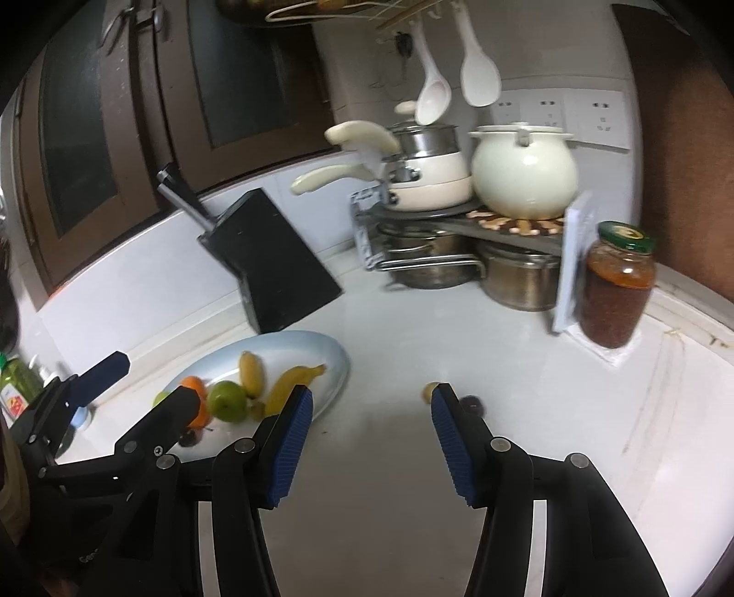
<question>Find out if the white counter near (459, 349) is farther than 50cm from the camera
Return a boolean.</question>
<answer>false</answer>
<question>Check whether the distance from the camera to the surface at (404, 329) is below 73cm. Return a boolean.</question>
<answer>true</answer>
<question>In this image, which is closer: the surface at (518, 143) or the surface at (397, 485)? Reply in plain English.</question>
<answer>The surface at (397, 485) is closer to the camera.</answer>
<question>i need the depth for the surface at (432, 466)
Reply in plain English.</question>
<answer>The surface at (432, 466) sits about 22.6cm away.</answer>
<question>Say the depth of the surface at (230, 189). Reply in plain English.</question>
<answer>The depth is 42.9cm.</answer>
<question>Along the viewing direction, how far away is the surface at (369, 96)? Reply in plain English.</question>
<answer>46.4cm or so.</answer>
